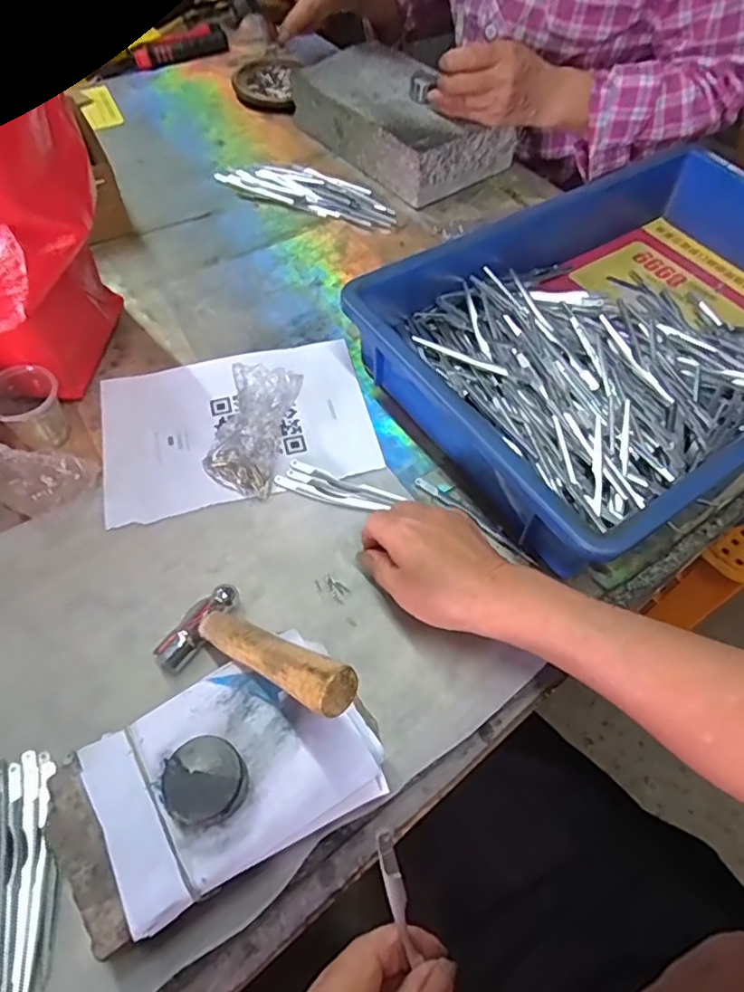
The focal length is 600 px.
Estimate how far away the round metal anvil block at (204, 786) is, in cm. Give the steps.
Opposite edges: (204, 734), (204, 827)
Real size ≈ 4.6 cm
Apparent size = 827 − 734 = 93 px
Depth = focal length × real size ÷ apparent size = 600 × 4.6 ÷ 93 = 29.7 cm
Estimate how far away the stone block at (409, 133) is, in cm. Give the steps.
Opposite edges: (311, 65), (480, 181)
Real size ≈ 24.0 cm
Apparent size = √((480 − 311)² + (181 − 65)²) = 205 px
Depth = focal length × real size ÷ apparent size = 600 × 24.0 ÷ 205 = 70.2 cm
